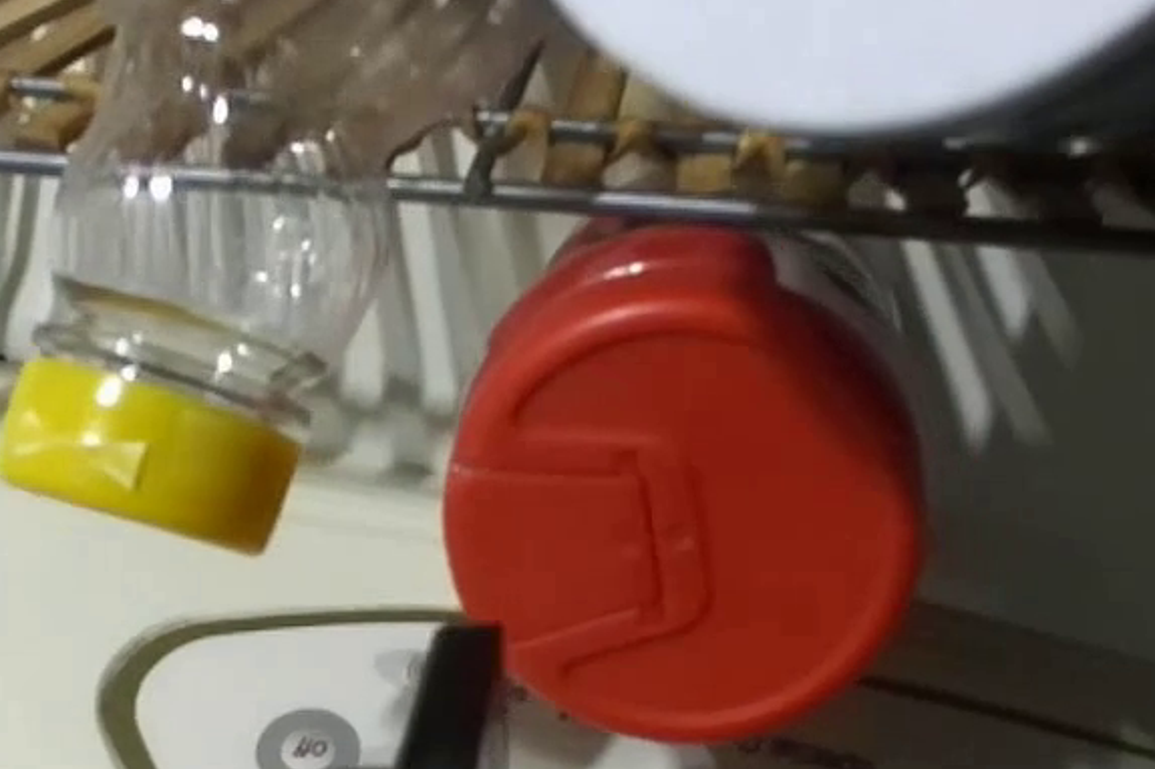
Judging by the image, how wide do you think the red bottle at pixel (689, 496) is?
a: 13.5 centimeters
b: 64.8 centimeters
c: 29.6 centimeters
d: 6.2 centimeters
d
